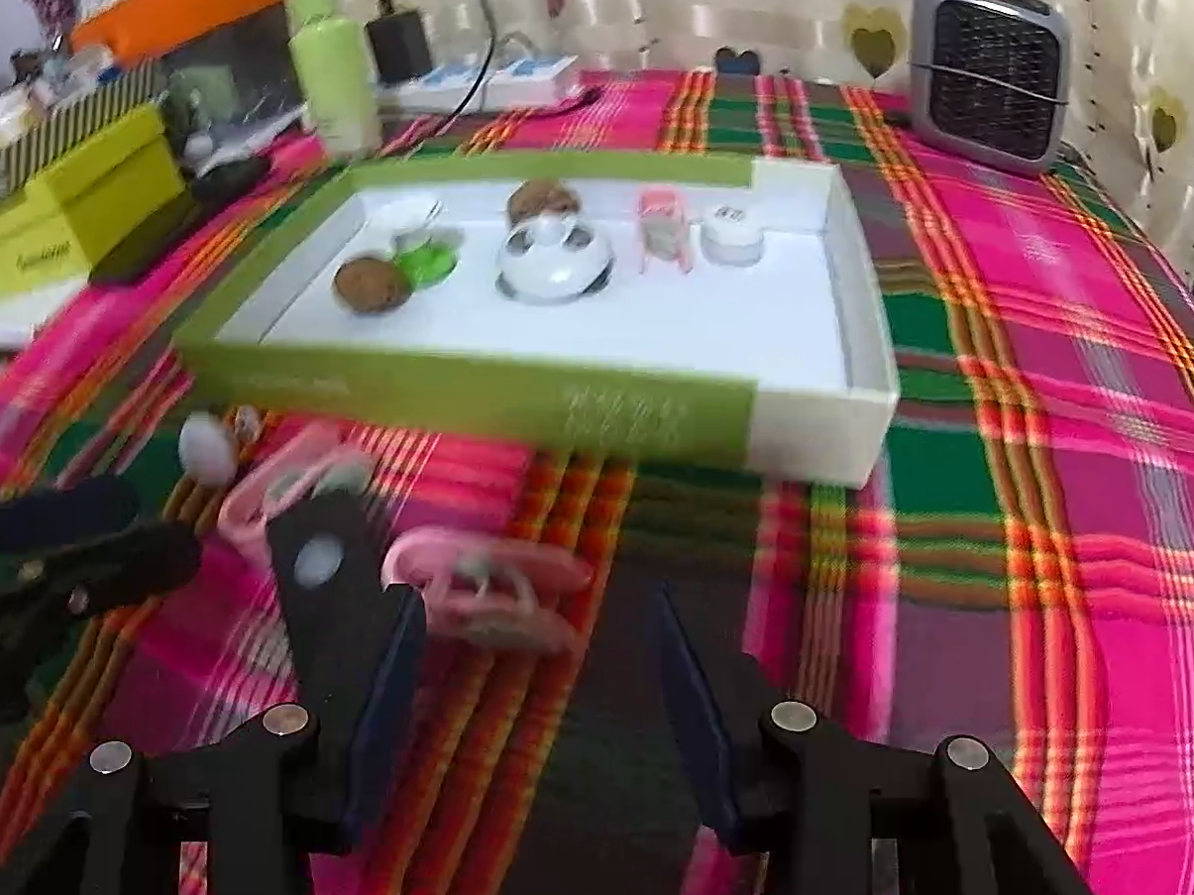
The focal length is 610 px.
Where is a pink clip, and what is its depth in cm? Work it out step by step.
Location: (484, 590)
Endpoints: (382, 574), (552, 602)
Size in pixels = √((552 − 382)² + (602 − 574)²) = 172 px
Physical size ≈ 4.1 cm
Distance = focal length × physical size / size in pixels = 610 × 4.1 / 172 = 14.5 cm
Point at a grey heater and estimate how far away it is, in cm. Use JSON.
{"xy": [979, 116], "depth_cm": 27.2}
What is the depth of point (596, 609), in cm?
14.6
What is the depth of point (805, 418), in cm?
14.2
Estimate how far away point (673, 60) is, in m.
0.476
